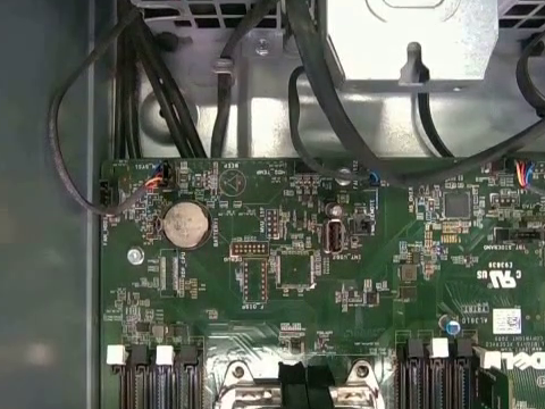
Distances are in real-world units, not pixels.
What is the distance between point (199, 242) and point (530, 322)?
0.156m

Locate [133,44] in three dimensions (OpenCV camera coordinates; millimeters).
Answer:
(-67, -76, 217)

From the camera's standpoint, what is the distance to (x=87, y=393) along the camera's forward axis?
0.197 metres

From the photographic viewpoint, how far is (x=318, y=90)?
139 millimetres

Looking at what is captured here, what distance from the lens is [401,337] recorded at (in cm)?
20.2

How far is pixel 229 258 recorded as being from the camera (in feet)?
0.675

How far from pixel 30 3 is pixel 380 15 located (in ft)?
0.393

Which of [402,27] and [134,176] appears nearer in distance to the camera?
[402,27]

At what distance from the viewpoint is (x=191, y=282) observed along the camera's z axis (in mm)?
205

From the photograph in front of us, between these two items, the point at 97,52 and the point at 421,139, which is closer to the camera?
the point at 97,52

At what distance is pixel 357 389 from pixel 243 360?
52 mm

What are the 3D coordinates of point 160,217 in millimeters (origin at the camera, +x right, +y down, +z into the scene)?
(-51, 6, 206)

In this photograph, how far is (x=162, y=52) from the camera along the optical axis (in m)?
0.227

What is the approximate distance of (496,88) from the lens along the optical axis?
0.724ft

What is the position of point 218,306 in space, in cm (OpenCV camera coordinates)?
(-2.5, 4.6, 20.5)

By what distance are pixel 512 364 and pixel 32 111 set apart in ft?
0.739

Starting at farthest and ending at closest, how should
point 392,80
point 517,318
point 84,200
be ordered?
point 517,318 → point 84,200 → point 392,80

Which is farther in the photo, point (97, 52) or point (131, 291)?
point (131, 291)

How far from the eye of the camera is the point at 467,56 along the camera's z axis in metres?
0.125

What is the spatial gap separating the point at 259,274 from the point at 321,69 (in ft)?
0.337

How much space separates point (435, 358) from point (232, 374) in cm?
9.0

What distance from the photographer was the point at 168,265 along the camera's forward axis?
20.6cm

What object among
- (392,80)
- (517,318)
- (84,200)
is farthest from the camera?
(517,318)
